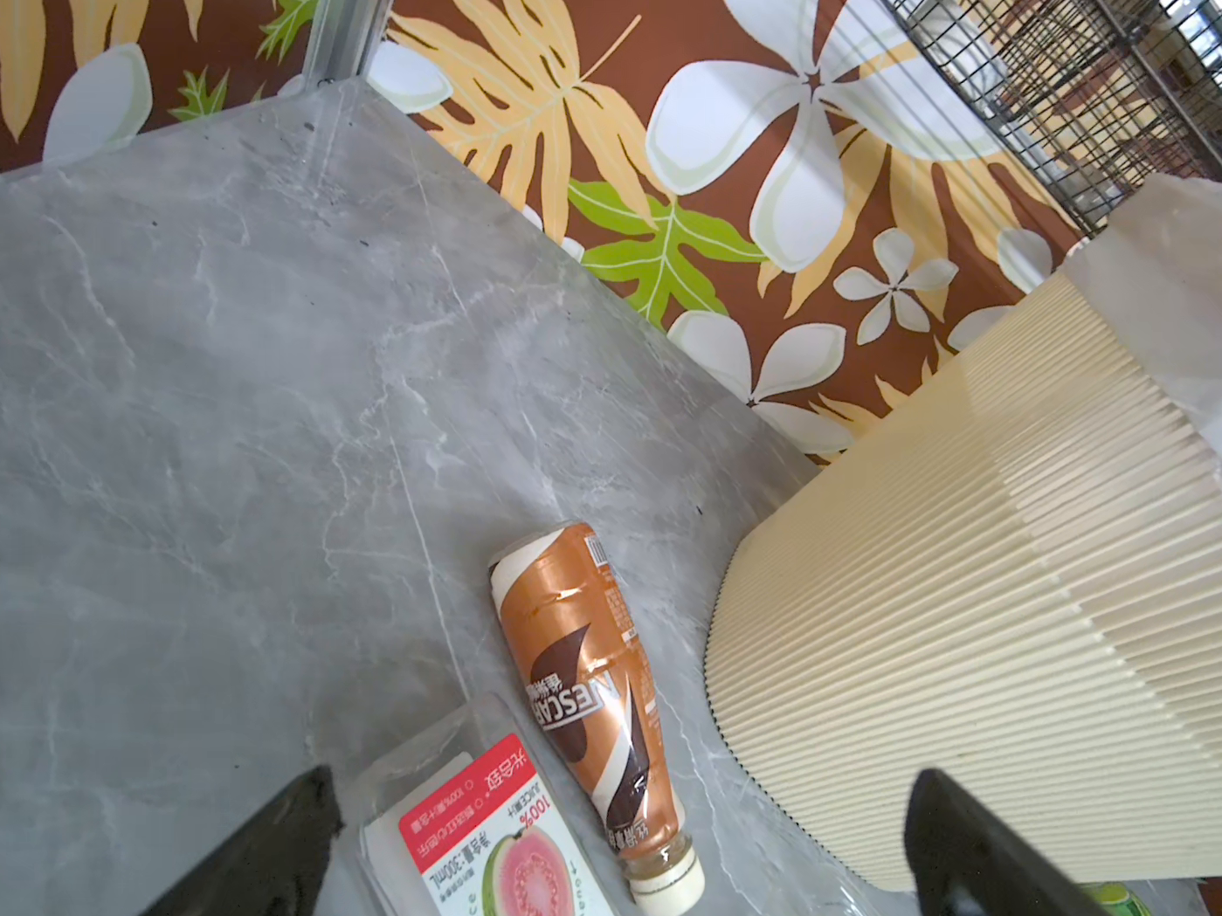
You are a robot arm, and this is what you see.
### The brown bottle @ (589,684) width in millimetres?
around 49 millimeters

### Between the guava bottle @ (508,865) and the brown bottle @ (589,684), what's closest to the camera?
the guava bottle

